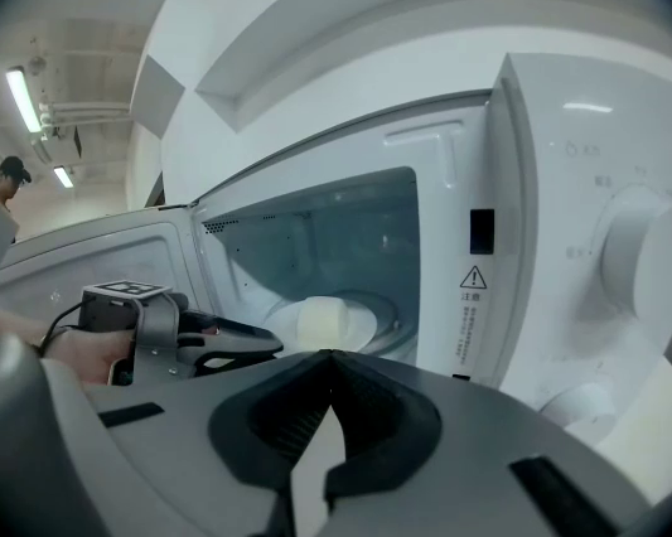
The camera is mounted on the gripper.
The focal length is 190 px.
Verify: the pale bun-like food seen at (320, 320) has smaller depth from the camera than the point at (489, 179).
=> nope
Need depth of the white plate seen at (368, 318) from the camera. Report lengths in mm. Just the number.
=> 248
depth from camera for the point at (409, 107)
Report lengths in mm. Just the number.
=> 72
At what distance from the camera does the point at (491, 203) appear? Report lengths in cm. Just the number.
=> 6.7
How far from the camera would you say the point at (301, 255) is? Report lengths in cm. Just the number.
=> 42.2
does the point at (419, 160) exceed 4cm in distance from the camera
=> yep
